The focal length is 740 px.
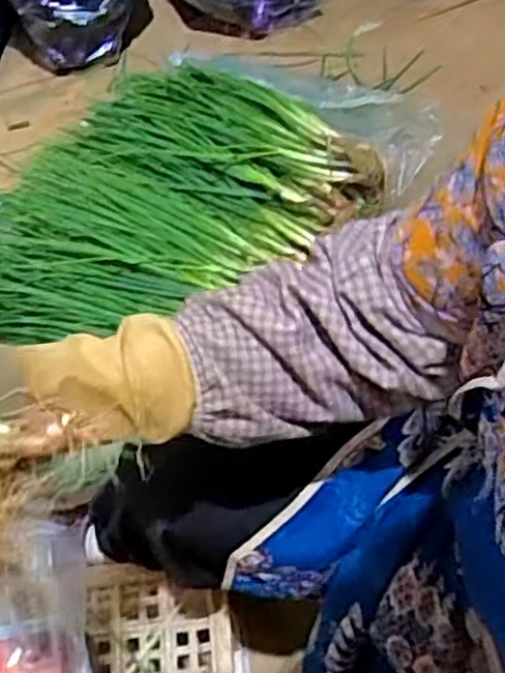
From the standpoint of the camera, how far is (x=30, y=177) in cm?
103.1

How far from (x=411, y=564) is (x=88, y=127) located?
82.4 centimetres

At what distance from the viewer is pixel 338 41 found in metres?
1.426

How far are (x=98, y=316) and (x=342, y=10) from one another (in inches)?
37.38

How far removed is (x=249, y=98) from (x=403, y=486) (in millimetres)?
672

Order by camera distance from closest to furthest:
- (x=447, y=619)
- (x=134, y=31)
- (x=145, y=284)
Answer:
(x=447, y=619) → (x=145, y=284) → (x=134, y=31)

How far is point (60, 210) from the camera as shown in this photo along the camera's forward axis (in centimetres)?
97.3

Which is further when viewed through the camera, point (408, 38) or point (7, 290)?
point (408, 38)

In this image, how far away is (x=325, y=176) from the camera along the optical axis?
960mm

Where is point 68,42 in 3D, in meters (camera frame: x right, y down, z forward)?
(-0.362, -0.579, 1.394)

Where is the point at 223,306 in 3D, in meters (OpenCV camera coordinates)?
(-0.017, -0.017, 0.413)

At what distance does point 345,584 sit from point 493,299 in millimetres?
281

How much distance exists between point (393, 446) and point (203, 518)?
0.143 metres

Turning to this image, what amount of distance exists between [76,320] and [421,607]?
1.724 feet

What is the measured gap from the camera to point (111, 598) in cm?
73.3

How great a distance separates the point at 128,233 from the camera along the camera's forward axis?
919mm

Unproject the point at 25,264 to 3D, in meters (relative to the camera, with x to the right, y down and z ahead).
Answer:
(-0.294, -0.093, 0.934)

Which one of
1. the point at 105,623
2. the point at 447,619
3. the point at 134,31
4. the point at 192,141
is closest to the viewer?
the point at 447,619

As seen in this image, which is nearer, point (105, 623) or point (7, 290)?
point (105, 623)

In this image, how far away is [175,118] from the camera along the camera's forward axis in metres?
1.026

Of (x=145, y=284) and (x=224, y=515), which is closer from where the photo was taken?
(x=224, y=515)

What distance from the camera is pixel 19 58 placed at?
58.25 inches

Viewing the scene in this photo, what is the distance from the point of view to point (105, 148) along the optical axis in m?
1.046
